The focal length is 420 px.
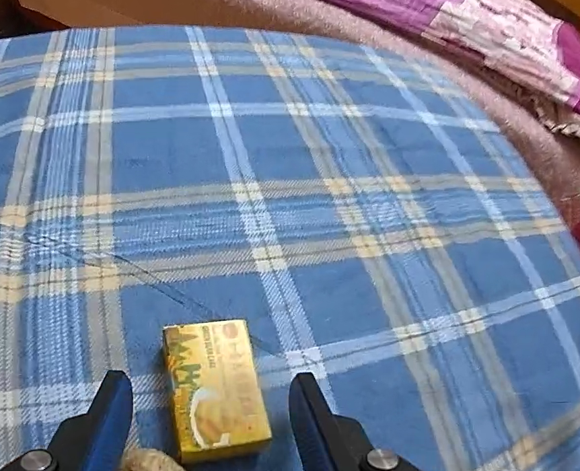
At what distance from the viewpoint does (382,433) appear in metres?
0.13

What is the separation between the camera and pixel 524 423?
0.15 meters

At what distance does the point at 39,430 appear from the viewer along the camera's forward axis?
101mm

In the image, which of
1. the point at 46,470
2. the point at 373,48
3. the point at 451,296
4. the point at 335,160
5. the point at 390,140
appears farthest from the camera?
the point at 373,48

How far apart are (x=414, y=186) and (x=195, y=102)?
0.13 m

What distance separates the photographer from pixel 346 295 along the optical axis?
0.17 meters

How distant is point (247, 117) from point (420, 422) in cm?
17.9

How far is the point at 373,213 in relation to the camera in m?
0.20

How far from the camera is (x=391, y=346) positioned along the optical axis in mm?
157

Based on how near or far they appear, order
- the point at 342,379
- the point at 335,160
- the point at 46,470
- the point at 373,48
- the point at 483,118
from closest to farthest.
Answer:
the point at 46,470, the point at 342,379, the point at 335,160, the point at 483,118, the point at 373,48

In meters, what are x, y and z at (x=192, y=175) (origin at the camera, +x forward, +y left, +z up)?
(0.189, 0.045, 0.029)

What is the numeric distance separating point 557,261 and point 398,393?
16.2cm

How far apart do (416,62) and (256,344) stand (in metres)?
0.33

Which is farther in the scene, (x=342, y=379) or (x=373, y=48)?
(x=373, y=48)

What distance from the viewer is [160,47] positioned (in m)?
0.27

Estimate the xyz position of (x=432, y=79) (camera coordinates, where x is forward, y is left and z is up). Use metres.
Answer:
(0.344, -0.134, 0.142)

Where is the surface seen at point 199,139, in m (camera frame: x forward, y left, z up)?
(0.207, 0.046, 0.050)

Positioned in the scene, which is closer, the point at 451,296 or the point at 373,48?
the point at 451,296

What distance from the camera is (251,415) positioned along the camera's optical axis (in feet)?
0.36

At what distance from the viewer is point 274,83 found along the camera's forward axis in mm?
262

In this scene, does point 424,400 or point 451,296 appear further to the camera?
point 451,296

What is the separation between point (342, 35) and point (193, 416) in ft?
2.36
